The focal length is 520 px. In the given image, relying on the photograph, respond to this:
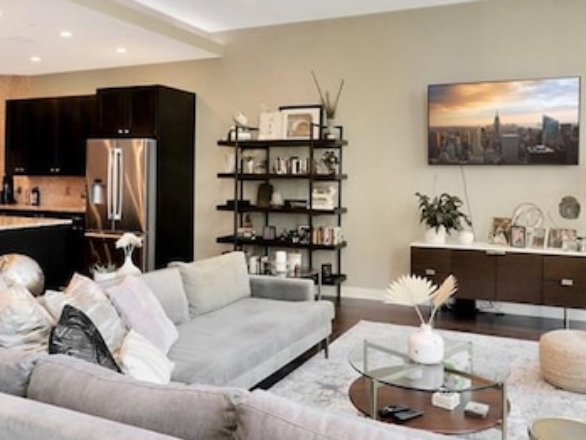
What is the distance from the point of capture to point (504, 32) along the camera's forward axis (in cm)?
538

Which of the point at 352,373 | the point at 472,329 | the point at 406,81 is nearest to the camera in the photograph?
the point at 352,373

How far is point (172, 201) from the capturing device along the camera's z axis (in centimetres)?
690

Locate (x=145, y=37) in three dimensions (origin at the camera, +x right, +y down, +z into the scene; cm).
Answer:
(-165, -207, 605)

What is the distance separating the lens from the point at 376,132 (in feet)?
19.9

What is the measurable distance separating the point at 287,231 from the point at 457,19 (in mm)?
3141

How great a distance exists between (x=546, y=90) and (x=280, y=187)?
3258 mm

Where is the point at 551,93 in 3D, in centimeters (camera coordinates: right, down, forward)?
(263, -128, 508)

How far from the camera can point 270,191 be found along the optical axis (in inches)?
256

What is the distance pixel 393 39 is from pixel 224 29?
7.53 feet

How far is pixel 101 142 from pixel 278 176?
93.3 inches

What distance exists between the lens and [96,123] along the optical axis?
7597mm

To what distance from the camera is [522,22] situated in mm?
5289

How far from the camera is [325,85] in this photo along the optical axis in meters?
6.30

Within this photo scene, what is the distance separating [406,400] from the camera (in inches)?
101

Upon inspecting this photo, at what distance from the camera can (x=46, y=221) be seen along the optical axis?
5790mm

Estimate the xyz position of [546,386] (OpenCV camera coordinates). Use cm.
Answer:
(170, 111, 339)

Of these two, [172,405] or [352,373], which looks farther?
[352,373]

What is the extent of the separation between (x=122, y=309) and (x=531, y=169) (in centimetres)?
433

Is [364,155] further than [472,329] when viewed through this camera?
Yes

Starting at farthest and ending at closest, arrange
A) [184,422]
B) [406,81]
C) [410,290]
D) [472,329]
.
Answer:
[406,81], [472,329], [410,290], [184,422]

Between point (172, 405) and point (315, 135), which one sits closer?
point (172, 405)

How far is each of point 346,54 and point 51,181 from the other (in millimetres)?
5209
